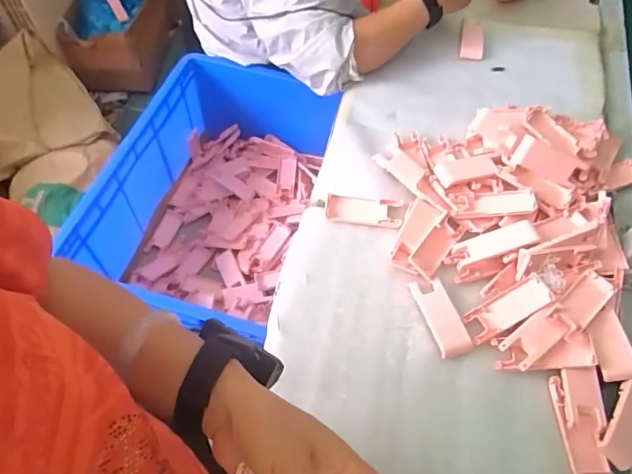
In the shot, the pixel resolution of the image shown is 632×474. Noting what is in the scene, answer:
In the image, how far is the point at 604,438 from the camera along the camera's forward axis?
0.49 m

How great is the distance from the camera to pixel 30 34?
4.712ft

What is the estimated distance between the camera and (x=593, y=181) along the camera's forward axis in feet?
2.23

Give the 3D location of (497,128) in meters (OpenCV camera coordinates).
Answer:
(0.258, -0.154, 0.688)

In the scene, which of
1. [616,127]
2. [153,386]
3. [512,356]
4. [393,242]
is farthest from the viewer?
[616,127]

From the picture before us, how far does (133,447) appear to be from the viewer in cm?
23.9

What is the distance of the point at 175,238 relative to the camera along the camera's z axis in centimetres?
94.0

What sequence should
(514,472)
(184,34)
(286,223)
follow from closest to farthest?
1. (514,472)
2. (286,223)
3. (184,34)

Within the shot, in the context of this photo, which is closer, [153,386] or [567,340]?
[153,386]

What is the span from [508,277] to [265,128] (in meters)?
0.63

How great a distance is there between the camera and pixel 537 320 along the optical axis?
545mm

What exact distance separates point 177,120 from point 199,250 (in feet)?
0.85

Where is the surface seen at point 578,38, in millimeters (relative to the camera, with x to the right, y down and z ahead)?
(474, -358, 885)

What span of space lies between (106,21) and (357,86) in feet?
3.87

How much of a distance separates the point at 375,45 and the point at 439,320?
1.520ft

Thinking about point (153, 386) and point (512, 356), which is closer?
point (153, 386)

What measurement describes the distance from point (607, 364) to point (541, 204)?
214 millimetres

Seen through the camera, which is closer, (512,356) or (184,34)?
(512,356)

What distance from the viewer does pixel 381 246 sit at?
2.045ft

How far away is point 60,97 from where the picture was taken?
147.9cm

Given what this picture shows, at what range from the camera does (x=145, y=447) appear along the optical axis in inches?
9.61

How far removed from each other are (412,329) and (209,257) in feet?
1.58

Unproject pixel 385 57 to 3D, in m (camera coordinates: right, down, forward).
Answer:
(0.114, -0.298, 0.800)
